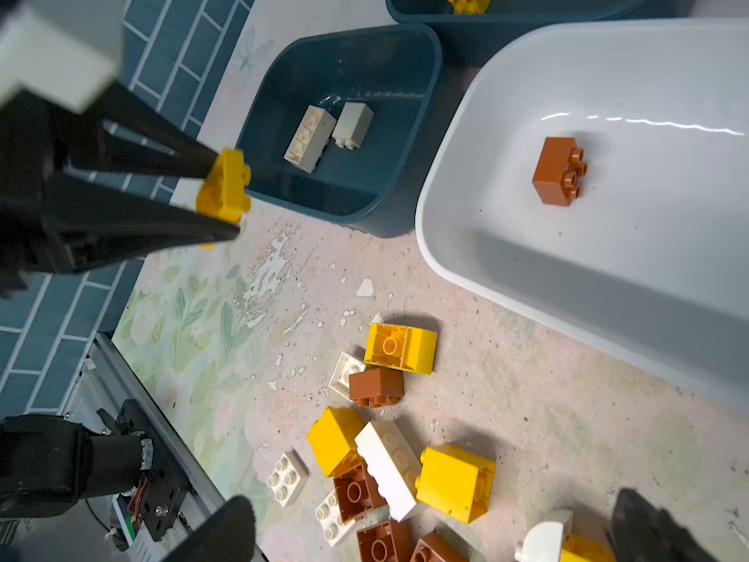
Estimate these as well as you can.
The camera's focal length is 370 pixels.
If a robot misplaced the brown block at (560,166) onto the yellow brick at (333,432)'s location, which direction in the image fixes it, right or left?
right
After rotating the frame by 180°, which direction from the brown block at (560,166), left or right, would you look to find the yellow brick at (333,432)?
right
